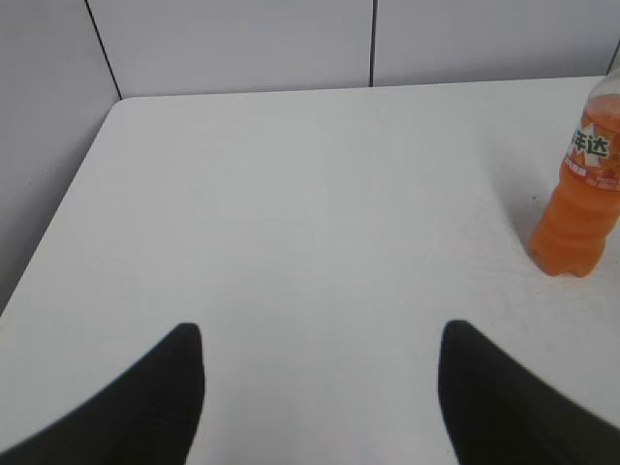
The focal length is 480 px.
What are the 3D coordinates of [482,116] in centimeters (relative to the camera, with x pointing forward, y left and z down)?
(66.6, -24.0, -13.9)

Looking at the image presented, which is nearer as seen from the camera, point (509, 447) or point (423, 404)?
point (509, 447)

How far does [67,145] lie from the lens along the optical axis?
0.65 m

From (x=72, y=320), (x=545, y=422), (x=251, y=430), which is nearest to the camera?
(x=545, y=422)

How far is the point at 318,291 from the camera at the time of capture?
0.46 meters

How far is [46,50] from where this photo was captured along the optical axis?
1.977ft

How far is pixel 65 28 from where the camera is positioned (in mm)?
641

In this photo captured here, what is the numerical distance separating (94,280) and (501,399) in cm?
47.1

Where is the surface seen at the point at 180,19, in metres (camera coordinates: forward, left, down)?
(0.703, 0.189, -0.288)

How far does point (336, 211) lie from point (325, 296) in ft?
0.39

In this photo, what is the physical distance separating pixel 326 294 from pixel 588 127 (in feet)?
0.85

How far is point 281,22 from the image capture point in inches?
27.87

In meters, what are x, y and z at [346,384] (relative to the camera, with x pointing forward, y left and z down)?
(0.386, -0.029, 0.135)

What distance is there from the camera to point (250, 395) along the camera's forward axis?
38.4cm

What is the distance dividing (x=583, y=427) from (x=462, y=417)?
0.03 metres

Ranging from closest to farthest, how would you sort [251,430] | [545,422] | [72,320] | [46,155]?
[545,422]
[251,430]
[72,320]
[46,155]

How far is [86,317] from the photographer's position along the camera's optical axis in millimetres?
448

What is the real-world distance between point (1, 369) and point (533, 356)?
0.45 meters

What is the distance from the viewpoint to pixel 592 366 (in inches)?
15.22

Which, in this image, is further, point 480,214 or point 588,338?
point 480,214

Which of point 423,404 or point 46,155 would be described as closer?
point 423,404

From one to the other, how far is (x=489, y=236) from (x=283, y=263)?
0.22 m

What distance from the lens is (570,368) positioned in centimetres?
38.6
